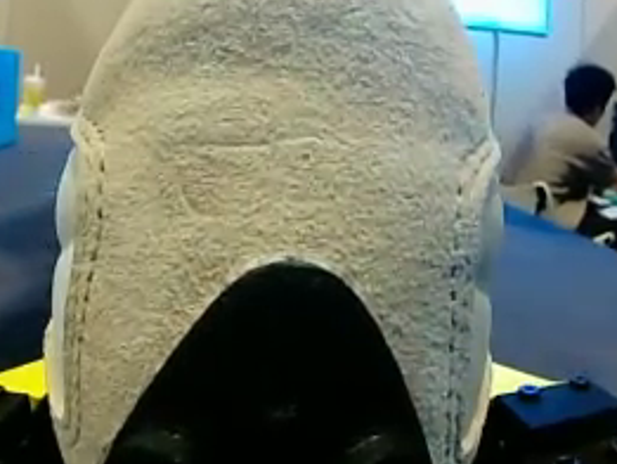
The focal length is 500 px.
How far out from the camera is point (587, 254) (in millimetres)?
368

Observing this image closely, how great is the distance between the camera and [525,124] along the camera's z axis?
202.1 cm

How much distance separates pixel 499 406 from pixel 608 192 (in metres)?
2.194

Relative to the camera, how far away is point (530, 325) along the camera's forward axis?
0.238 metres

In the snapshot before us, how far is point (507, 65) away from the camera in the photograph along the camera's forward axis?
6.230 ft

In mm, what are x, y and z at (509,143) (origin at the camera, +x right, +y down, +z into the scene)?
(864, -355, 1995)

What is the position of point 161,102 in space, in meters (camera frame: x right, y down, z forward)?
(-0.017, -0.015, 0.055)

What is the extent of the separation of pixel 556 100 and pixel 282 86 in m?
2.404

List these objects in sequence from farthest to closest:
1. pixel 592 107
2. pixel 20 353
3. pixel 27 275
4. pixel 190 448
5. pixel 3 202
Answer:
pixel 592 107 > pixel 3 202 > pixel 27 275 > pixel 20 353 > pixel 190 448

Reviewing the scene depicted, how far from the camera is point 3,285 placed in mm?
213

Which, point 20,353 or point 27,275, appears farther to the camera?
point 27,275

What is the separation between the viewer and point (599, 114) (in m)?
1.773

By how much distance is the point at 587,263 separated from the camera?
34.1 centimetres

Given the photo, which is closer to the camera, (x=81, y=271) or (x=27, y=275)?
(x=81, y=271)

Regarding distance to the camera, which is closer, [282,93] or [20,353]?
[282,93]

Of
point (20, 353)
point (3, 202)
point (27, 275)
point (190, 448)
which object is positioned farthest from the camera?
point (3, 202)

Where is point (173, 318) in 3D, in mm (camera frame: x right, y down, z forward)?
(-15, 10, 55)

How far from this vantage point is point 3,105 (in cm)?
58.2

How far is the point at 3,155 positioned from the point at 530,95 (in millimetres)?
2061

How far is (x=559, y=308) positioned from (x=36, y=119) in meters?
1.845

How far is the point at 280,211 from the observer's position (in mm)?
55
